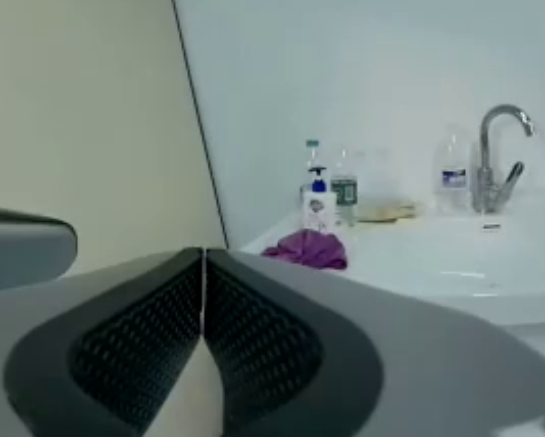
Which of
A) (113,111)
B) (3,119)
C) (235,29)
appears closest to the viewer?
(3,119)

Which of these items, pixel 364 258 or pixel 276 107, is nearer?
pixel 364 258

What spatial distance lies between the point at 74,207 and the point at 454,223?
93.5 centimetres

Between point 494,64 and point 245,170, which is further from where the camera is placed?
point 245,170

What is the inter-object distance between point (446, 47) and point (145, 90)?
918 mm

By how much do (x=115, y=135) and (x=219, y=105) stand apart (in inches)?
15.82

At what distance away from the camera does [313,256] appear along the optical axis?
584 mm

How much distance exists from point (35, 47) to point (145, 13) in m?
0.474

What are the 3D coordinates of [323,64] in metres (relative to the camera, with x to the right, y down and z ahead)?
(0.171, -0.453, 0.862)

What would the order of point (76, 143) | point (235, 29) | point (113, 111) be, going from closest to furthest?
point (76, 143) → point (113, 111) → point (235, 29)

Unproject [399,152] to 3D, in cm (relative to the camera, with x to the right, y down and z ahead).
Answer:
(36.5, -17.1, 86.8)

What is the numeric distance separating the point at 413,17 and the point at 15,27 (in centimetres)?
110.5

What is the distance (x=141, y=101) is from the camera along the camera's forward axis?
2.820 feet

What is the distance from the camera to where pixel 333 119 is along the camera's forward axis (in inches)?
35.59

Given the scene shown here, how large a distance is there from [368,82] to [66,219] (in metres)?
0.896

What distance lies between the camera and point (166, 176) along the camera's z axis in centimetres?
93.7

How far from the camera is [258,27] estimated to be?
35.16 inches

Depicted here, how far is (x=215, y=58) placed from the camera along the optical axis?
98.0 centimetres

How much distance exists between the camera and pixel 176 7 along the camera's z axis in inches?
38.94

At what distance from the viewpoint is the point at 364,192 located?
938 mm

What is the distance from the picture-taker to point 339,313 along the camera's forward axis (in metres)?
0.081

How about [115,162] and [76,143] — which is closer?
[76,143]

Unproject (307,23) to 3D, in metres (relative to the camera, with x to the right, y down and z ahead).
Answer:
(0.131, -0.589, 0.835)
